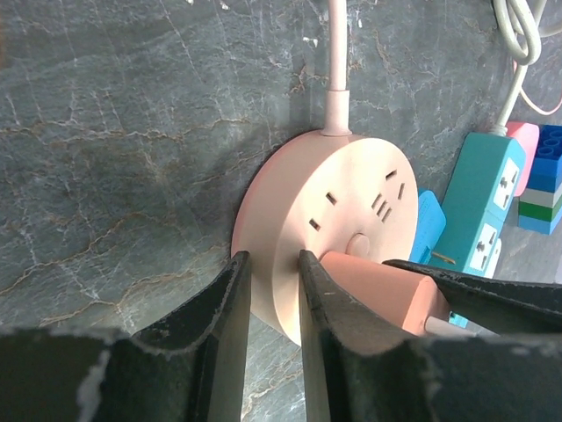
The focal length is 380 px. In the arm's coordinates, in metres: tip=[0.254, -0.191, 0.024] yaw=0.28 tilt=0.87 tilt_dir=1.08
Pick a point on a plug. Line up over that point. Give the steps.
Plug: at (378, 287)
Going straight down, the gripper lands at: (272, 259)
Error right in the picture ≈ 0.019 m
Error up in the picture ≈ -0.003 m
Picture right, in the arm's axes = (cos(yaw), sin(yaw)) = (cos(0.28), sin(0.28)) = (0.961, 0.276)
Picture up, in the arm's axes = (-sin(yaw), cos(yaw)) = (-0.276, 0.961)
Move = error right × picture right + error up × picture up = 0.019 × (0.961, 0.276) + (-0.003) × (-0.276, 0.961) = (0.019, 0.002) m
Target = tip + move = (0.254, -0.191) + (0.019, 0.002) = (0.273, -0.189) m
Length of the move = √(0.019² + 0.002²) = 0.019 m
Lined up already (within 0.02 m)? 0.019 < 0.02, so yes
